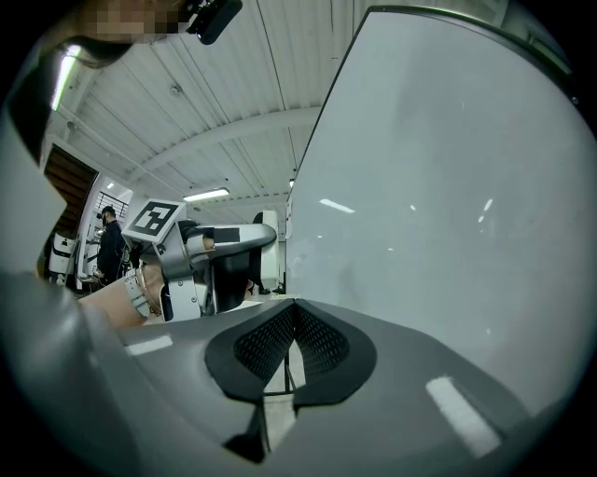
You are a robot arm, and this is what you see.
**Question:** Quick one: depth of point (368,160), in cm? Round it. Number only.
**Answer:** 20

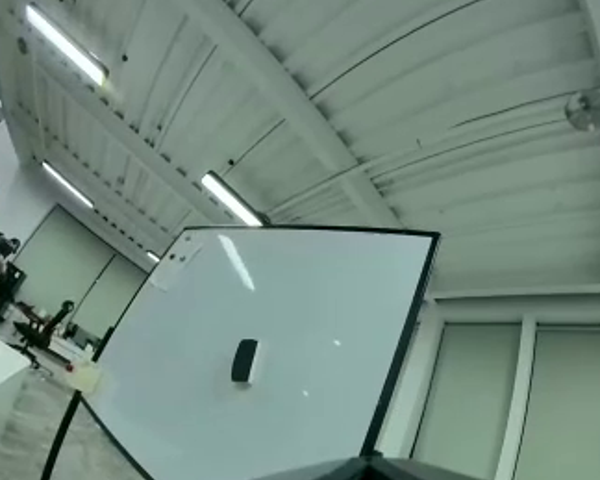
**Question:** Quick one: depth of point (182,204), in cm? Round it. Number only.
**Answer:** 343

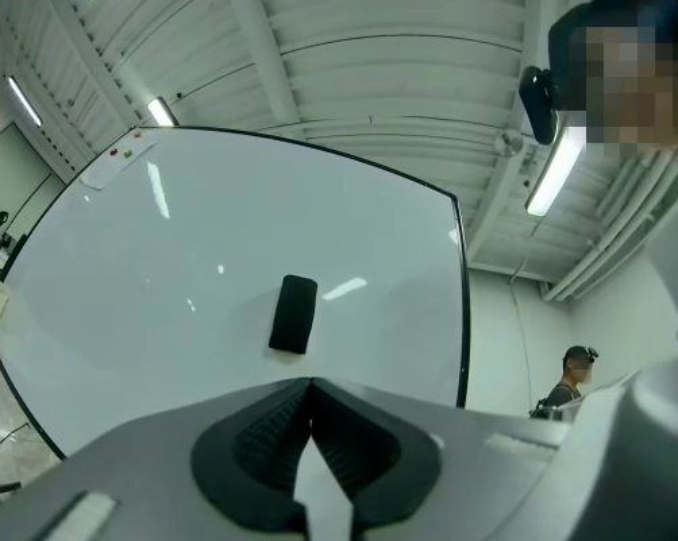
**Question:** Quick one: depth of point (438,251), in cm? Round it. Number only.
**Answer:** 40

